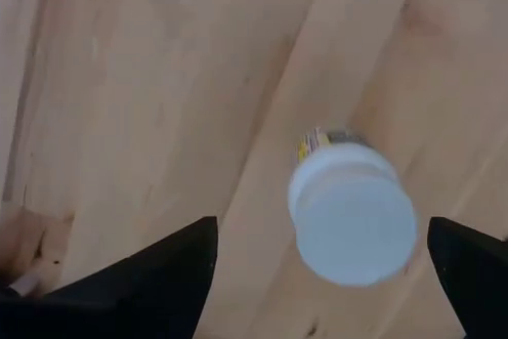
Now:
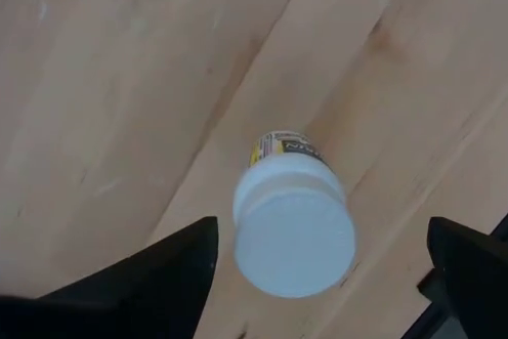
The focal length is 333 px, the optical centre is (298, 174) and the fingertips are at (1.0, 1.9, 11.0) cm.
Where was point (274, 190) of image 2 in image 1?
[325, 182]
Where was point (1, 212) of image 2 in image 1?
[85, 236]
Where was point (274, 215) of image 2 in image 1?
[331, 206]
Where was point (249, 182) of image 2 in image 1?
[300, 178]
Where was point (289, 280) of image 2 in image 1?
[354, 268]
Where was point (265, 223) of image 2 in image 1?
[323, 215]
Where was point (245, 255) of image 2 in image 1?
[307, 249]
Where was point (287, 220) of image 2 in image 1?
[343, 209]
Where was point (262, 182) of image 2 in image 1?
[313, 176]
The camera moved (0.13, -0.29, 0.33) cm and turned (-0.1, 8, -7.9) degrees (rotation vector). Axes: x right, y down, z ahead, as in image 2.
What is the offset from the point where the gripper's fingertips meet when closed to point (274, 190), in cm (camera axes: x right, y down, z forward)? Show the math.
In image 1: (325, 182)
Lens distortion: small
Without the rotation = (325, 182) rotated by (0.1, -8, 7.9) degrees = (277, 182)
Parallax in y = 182 - 190 = -8 px, too small to triangulate
Estimated depth ~ 11.6 cm
Right of the camera = (x - centre x) * depth / focal length = (274 - 298) * 11.6 / 333 = -0.8 cm
Down from the camera = (y - centre y) * depth / focal length = (190 - 174) * 11.6 / 333 = 0.6 cm
From the fingertips = (right, down, depth) - fingertips = (-0.8, 0.6, 11.6) - (1.0, 1.9, 11.0) = (-1.8, -1.3, 0.6) cm
Would the fingertips close on that exact spot? maybe
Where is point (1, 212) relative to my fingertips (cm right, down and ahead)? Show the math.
In image 1: (85, 236)
Lens distortion: small
Without the rotation = (85, 236) rotated by (0.1, -8, 7.9) degrees = (5, 206)
Parallax in y = 206 - 212 = -6 px, too small to triangulate
Estimated depth ~ 19.8 cm
Right of the camera ~ -17.9 cm
Down from the camera ~ 2.3 cm
From the fingertips = (right, down, depth) - fingertips = (-17.9, 2.3, 19.8) - (1.0, 1.9, 11.0) = (-18.9, 0.4, 8.8) cm
Would the fingertips close on that exact spot? no
